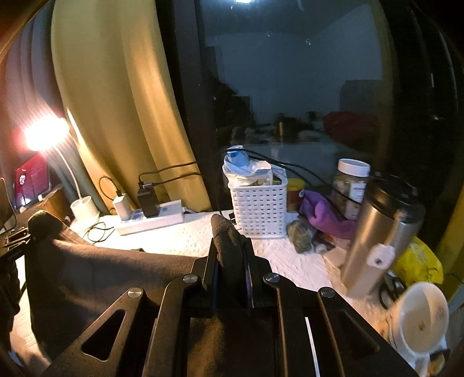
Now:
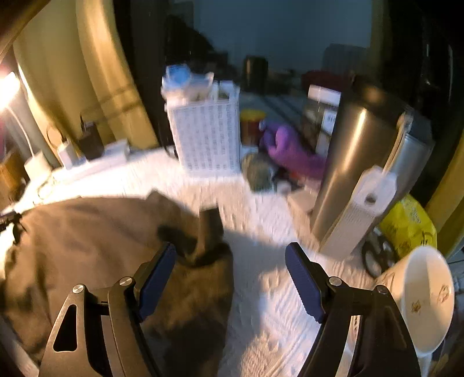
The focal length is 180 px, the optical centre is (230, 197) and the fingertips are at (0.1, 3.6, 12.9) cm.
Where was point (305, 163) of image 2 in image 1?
[337, 228]
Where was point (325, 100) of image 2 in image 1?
[352, 173]
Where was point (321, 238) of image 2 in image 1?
[348, 285]
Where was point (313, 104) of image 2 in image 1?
[342, 176]
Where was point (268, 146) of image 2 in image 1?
[308, 213]
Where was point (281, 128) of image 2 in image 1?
[319, 203]
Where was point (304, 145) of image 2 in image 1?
[336, 213]
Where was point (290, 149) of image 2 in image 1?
[326, 219]
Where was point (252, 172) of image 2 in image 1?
[298, 238]
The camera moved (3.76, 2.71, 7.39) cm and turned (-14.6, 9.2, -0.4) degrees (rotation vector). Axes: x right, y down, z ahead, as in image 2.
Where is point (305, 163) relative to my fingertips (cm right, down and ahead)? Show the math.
Match in image 1: (337, 228)
Lens distortion: too large to triangulate
Estimated depth ≈ 21.8 cm
Right of the camera ≈ 9.8 cm
Down from the camera ≈ -4.5 cm
Offset = (right, down, depth) − fingertips = (9.8, -4.5, 21.8) − (0.1, 3.6, 12.9) = (9.7, -8.1, 8.9) cm
Between the fingers? no
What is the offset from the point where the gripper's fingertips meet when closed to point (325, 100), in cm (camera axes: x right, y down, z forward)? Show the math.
Match in image 1: (352, 173)
Lens distortion: too large to triangulate
Estimated depth ≈ 20.0 cm
Right of the camera ≈ 13.4 cm
Down from the camera ≈ -13.7 cm
Offset = (right, down, depth) − fingertips = (13.4, -13.7, 20.0) − (0.1, 3.6, 12.9) = (13.3, -17.3, 7.1) cm
Between the fingers? no
